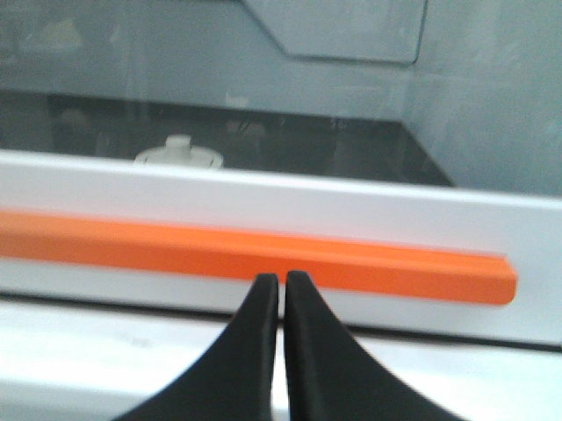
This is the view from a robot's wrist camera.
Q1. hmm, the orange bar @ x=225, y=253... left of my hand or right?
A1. Left

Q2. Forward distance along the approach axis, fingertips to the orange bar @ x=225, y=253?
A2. 5.1 inches

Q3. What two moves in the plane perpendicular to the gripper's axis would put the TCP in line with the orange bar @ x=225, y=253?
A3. 1.3 inches to the left; 2.1 inches down

